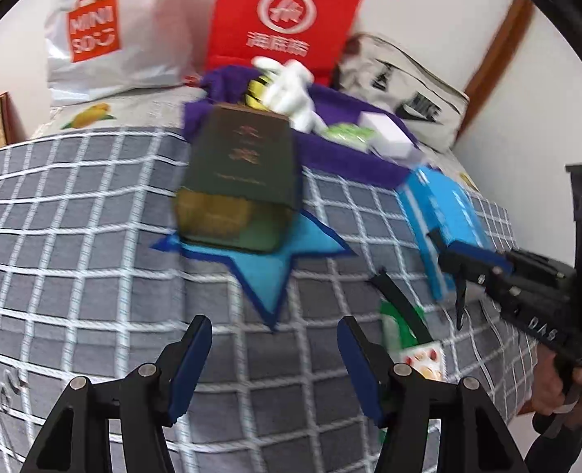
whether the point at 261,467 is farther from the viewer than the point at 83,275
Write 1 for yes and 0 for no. 0
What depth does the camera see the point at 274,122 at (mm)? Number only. 207
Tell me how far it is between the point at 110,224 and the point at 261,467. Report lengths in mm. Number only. 211
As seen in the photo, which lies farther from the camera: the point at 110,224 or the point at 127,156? point at 127,156
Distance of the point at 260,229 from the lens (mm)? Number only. 174
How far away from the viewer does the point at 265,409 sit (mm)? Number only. 132
